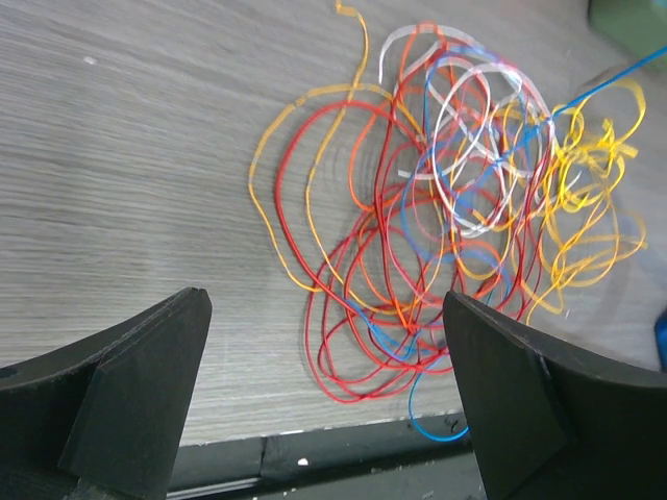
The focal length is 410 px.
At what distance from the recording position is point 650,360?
0.57m

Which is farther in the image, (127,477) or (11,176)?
(11,176)

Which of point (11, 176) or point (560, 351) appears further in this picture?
point (11, 176)

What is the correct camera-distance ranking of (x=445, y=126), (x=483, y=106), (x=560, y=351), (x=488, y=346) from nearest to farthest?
(x=560, y=351)
(x=488, y=346)
(x=445, y=126)
(x=483, y=106)

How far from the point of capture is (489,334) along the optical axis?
10.8cm

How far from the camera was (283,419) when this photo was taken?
0.937 ft

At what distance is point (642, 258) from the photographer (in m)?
0.53

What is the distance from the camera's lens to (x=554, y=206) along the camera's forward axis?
422 mm

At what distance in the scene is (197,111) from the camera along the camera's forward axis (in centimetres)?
24.2

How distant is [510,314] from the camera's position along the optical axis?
1.307ft

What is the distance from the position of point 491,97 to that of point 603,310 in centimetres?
30.9

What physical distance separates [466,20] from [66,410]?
38.9cm

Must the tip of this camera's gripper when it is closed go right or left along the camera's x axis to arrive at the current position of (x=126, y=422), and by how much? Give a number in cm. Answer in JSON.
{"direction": "left", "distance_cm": 4.3}

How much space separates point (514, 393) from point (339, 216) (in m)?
0.21

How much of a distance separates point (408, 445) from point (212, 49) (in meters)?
0.35

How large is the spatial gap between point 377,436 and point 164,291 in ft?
0.72

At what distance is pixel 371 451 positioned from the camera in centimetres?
34.6

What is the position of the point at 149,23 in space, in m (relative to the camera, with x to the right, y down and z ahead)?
(-0.103, -0.128, 0.226)

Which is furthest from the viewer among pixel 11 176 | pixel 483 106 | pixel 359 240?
pixel 483 106

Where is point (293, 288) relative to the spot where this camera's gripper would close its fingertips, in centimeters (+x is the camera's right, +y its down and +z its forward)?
(-2.5, 0.6, 13.3)

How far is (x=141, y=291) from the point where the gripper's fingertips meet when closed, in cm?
13.7

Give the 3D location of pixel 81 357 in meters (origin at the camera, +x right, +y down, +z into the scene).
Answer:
(-0.052, 0.022, 0.083)

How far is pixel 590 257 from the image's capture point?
0.47 metres

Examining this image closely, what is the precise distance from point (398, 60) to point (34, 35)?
230 mm

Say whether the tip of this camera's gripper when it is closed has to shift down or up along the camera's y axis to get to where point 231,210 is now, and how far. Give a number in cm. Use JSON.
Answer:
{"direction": "up", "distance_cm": 4.4}

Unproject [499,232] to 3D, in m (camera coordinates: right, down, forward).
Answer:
(0.154, -0.018, 0.381)

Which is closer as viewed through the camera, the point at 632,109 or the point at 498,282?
the point at 498,282
